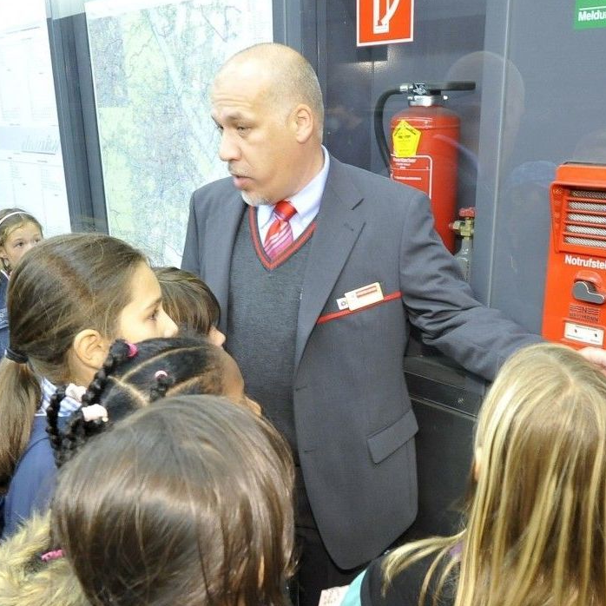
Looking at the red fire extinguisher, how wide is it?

Roughly 0.5ft.

